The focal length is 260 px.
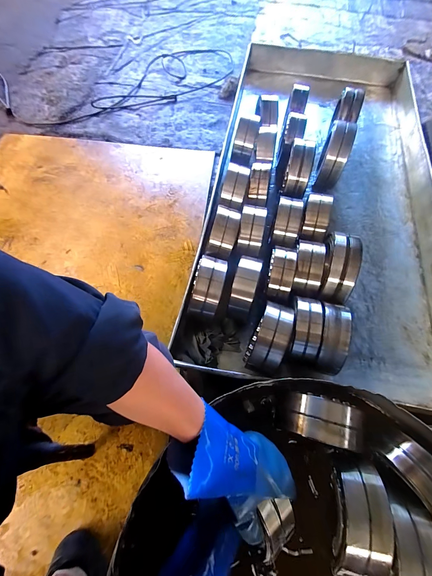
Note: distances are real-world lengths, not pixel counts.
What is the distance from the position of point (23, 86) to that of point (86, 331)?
1.674 metres

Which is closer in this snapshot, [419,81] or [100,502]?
[100,502]

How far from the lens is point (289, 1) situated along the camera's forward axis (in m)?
1.621

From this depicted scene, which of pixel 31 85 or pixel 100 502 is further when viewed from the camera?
pixel 31 85

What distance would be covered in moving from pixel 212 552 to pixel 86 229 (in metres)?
0.994

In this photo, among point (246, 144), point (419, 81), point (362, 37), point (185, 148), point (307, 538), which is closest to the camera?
point (307, 538)

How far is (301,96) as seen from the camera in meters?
0.902

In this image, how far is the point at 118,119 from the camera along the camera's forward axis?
1.251m

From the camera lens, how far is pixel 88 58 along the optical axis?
1461 mm

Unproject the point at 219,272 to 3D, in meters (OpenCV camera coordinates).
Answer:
(0.009, -0.032, 0.625)

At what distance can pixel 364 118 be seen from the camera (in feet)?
3.495

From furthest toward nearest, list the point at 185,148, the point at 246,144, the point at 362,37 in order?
the point at 362,37, the point at 185,148, the point at 246,144

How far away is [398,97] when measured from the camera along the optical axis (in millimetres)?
1060

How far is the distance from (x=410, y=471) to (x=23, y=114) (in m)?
1.815

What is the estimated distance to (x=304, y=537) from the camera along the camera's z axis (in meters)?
0.381

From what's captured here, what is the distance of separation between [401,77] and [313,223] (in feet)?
2.804

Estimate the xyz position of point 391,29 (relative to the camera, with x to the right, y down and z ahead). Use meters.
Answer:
(0.976, -1.419, 1.496)

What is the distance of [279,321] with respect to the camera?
57.6 centimetres

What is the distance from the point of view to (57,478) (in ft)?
2.054

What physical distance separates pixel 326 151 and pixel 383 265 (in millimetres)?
388

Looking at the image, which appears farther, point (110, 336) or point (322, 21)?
point (322, 21)

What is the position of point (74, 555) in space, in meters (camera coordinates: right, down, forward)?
(-0.286, 0.547, 0.497)

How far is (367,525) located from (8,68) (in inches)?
84.77
